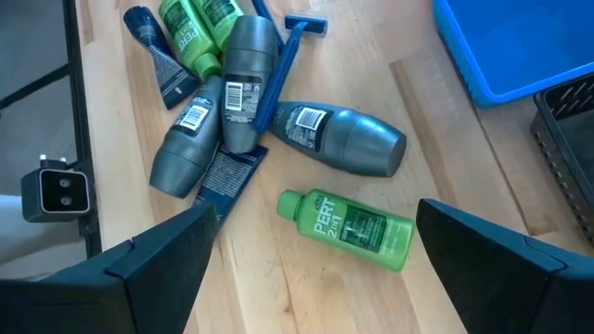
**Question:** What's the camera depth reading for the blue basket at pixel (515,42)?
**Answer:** About 0.220 meters.

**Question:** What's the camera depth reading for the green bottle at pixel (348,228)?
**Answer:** About 0.210 meters.

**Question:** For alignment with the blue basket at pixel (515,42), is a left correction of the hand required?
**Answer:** No.

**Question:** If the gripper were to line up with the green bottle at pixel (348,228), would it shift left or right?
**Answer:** Right.

